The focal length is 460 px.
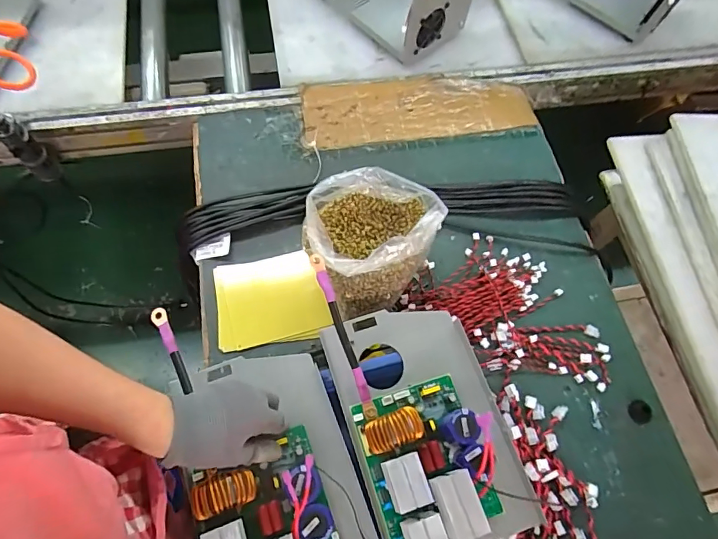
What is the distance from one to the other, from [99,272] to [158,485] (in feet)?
4.009

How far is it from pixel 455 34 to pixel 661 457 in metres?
0.778

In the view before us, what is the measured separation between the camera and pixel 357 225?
0.618 metres

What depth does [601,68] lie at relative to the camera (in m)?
0.869

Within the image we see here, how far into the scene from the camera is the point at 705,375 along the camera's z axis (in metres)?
0.570

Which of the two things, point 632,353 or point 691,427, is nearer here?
point 632,353

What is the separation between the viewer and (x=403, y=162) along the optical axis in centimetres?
77.6

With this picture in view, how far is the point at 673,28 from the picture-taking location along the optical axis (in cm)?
91.0

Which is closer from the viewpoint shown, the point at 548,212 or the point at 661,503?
the point at 661,503

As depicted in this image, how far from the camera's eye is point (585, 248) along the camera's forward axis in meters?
0.721

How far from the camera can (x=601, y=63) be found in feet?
2.869

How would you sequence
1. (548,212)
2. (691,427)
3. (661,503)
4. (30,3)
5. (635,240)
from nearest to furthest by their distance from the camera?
1. (661,503)
2. (635,240)
3. (548,212)
4. (30,3)
5. (691,427)

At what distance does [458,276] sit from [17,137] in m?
0.703

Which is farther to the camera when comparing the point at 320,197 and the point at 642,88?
the point at 642,88

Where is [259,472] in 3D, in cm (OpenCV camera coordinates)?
(-10.3, 20.9, 47.5)

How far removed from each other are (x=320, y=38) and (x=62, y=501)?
2.685ft

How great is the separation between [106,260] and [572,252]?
53.27 inches

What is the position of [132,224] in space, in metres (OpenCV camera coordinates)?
(-0.732, -0.144, 1.486)

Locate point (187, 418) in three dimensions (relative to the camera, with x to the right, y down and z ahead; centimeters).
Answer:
(-15.8, 13.8, 42.3)

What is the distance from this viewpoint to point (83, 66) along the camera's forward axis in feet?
2.752

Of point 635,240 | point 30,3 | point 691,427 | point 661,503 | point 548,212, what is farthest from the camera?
point 691,427

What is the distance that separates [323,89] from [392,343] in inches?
19.24

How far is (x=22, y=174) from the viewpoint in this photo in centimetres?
148.8
